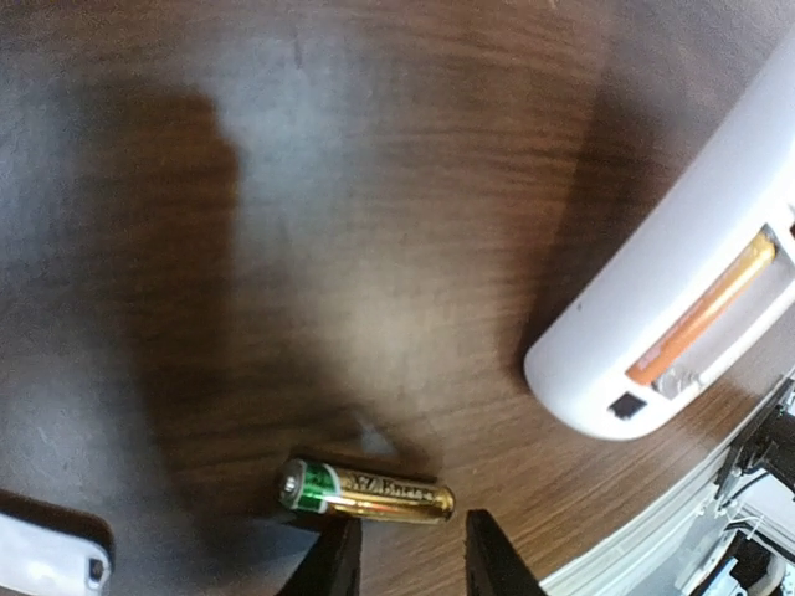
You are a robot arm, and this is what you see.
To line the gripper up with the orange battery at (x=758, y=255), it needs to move 6.9 cm right.
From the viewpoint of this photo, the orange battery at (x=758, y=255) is 6.3 cm away.
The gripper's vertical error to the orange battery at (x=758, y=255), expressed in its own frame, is 7.1 cm up.
